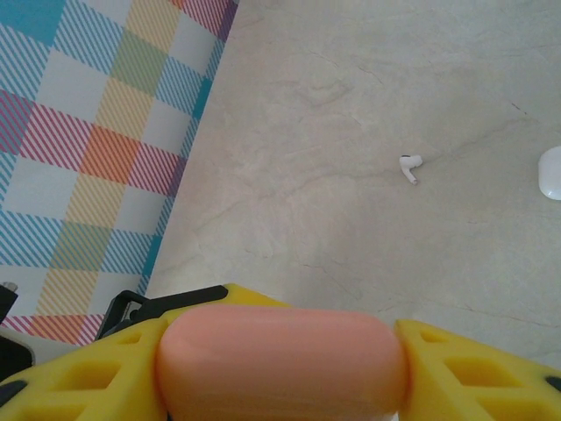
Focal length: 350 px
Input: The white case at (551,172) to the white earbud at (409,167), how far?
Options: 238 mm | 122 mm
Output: 122 mm
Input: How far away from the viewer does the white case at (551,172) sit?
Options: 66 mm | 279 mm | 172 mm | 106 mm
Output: 279 mm
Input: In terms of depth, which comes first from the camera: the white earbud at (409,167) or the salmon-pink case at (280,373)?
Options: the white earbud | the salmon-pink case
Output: the salmon-pink case
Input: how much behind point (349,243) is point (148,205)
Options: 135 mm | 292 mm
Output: 292 mm
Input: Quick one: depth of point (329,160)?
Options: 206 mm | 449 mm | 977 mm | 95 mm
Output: 449 mm
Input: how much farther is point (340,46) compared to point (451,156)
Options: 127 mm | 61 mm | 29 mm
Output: 127 mm
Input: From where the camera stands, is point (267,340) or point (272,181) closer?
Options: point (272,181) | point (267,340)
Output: point (267,340)
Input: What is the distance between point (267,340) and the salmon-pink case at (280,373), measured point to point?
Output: 7 mm.
